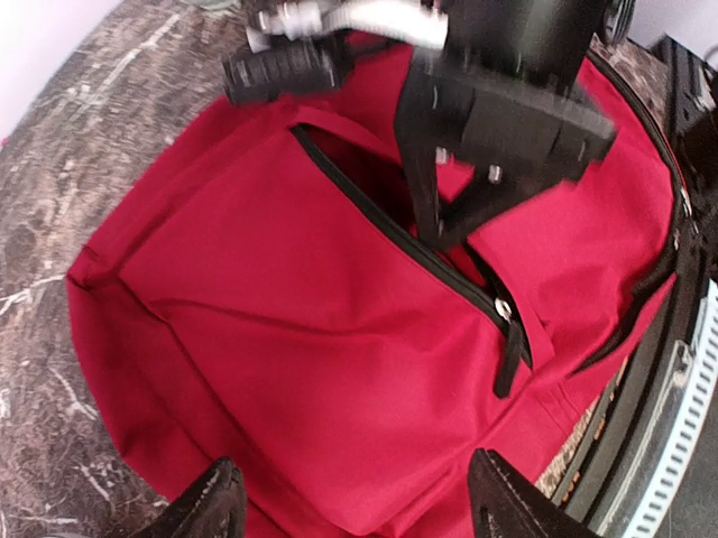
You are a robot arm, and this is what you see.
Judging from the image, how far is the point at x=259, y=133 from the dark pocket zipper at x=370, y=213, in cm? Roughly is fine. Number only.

11

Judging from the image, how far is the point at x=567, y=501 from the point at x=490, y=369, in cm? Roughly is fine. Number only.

15

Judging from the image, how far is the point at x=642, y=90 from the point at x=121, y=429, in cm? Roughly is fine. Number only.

56

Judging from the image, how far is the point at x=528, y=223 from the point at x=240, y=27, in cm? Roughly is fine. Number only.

35

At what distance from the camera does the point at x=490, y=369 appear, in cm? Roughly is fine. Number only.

20

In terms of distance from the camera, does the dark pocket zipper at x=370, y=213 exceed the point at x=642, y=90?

Nope.

